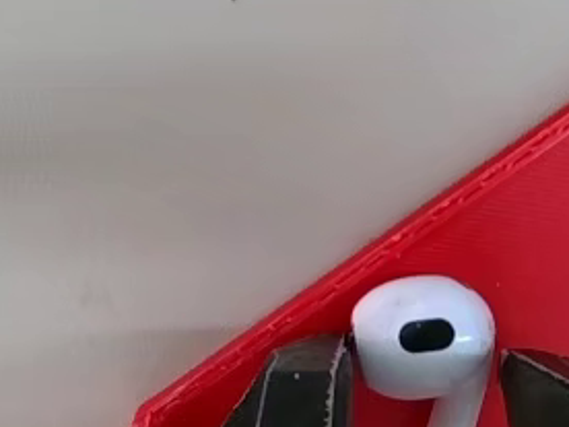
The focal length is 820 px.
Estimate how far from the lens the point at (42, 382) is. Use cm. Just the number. 11.2
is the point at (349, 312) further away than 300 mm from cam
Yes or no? No
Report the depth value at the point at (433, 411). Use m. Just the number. 0.108
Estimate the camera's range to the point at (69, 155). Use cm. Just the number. 10.6
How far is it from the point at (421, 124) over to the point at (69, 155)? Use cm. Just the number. 4.4
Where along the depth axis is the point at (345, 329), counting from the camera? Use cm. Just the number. 10.9
